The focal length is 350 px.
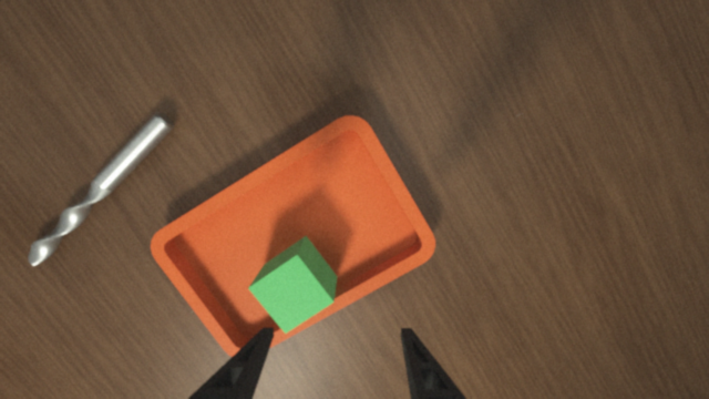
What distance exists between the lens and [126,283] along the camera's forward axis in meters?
0.215

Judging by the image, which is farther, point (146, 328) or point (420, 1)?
point (146, 328)

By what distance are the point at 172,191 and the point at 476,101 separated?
0.182 meters

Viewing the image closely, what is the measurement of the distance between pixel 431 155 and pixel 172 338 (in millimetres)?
200

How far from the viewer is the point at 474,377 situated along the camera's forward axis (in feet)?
0.746

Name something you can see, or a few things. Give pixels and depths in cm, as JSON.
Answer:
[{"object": "tray", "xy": [286, 213], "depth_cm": 20.2}, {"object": "block", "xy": [295, 285], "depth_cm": 17.7}]

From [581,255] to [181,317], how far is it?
251 mm

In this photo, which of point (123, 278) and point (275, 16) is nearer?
point (275, 16)

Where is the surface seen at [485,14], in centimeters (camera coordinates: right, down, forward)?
(7.0, -9.8, 18.3)

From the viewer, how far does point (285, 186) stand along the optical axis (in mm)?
199

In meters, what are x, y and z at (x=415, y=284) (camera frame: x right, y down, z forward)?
(0.038, 0.053, 0.214)

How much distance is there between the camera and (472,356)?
224 mm

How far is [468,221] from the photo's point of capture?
0.676 ft

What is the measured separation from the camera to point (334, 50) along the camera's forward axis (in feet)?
0.614

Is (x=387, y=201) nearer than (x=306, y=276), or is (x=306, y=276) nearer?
(x=306, y=276)

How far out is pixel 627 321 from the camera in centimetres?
21.9

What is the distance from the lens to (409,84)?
0.626 ft

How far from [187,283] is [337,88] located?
0.458 feet
